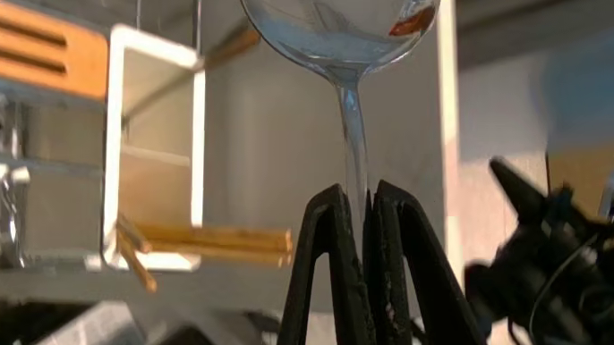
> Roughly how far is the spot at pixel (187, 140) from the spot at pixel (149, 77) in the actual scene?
Around 0.055 meters.
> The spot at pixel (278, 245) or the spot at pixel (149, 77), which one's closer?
The spot at pixel (278, 245).
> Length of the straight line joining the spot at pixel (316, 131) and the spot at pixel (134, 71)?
Around 0.147 meters.
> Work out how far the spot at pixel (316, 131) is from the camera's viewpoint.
Around 0.398 meters.
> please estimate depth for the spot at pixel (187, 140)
Around 0.464 meters.
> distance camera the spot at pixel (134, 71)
Around 0.438 meters.
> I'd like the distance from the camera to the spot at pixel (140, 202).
Around 0.443 meters.
